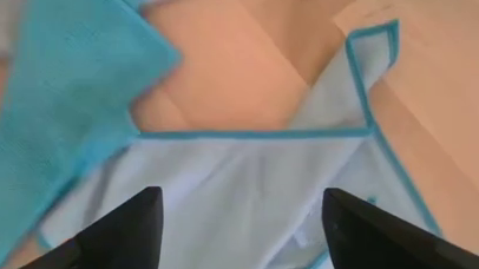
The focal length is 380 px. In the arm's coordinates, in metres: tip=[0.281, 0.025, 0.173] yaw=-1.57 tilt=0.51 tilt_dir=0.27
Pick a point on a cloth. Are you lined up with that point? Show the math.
Cloth: at (243, 181)
Going straight down, the gripper lands at: (263, 194)
Offset right in the picture ≈ -0.014 m
Offset up in the picture ≈ 0.010 m
Picture right, in the arm's axes = (cos(yaw), sin(yaw)) = (cos(-1.57), sin(-1.57)) = (0.001, -1.000)
Picture up, in the arm's axes = (-sin(yaw), cos(yaw)) = (1.000, 0.001)
Move = offset right × picture right + offset up × picture up = -0.014 × (0.001, -1.000) + 0.010 × (1.000, 0.001) = (0.010, 0.014) m
Target = tip + move = (0.281, 0.025) + (0.010, 0.014) = (0.291, 0.039) m
Distance to move = √(0.010² + 0.014²) = 0.017 m
Lined up (within 0.02 m)? 0.017 < 0.02, so yes
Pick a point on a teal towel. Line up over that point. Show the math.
Teal towel: at (93, 57)
Going straight down, the gripper lands at: (263, 194)
Offset right in the picture ≈ -0.138 m
Offset up in the picture ≈ 0.112 m
Picture right, in the arm's axes = (cos(yaw), sin(yaw)) = (cos(-1.57), sin(-1.57)) = (0.001, -1.000)
Picture up, in the arm's axes = (-sin(yaw), cos(yaw)) = (1.000, 0.001)
Move = offset right × picture right + offset up × picture up = -0.138 × (0.001, -1.000) + 0.112 × (1.000, 0.001) = (0.112, 0.138) m
Target = tip + move = (0.281, 0.025) + (0.112, 0.138) = (0.393, 0.163) m
Distance to move = √(0.112² + 0.138²) = 0.178 m
Lined up to begin with (within 0.02 m)? 0.178 ≥ 0.02, so no
